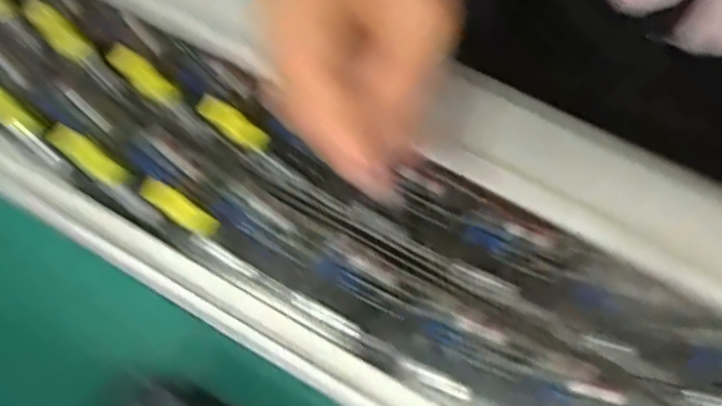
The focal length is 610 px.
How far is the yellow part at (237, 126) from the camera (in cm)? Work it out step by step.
Opposite edges: (201, 98), (264, 150)
True size ~ 3.8 cm
Size in the image = sqrt((264 - 201)**2 + (150 - 98)**2) = 82 px
Depth = focal length * true size / size in the image = 610 * 3.8 / 82 = 28.3 cm
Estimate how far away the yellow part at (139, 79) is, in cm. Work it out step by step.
Opposite edges: (112, 46), (176, 106)
True size ~ 4.2 cm
Size in the image = sqrt((176 - 112)**2 + (106 - 46)**2) = 88 px
Depth = focal length * true size / size in the image = 610 * 4.2 / 88 = 29.1 cm
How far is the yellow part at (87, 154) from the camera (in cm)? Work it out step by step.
Opposite edges: (53, 126), (121, 184)
True size ~ 4.1 cm
Size in the image = sqrt((121 - 53)**2 + (184 - 126)**2) = 89 px
Depth = focal length * true size / size in the image = 610 * 4.1 / 89 = 28.1 cm
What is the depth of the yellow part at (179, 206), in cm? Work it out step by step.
Opposite edges: (143, 181), (213, 233)
True size ~ 4.1 cm
Size in the image = sqrt((213 - 143)**2 + (233 - 181)**2) = 87 px
Depth = focal length * true size / size in the image = 610 * 4.1 / 87 = 28.7 cm
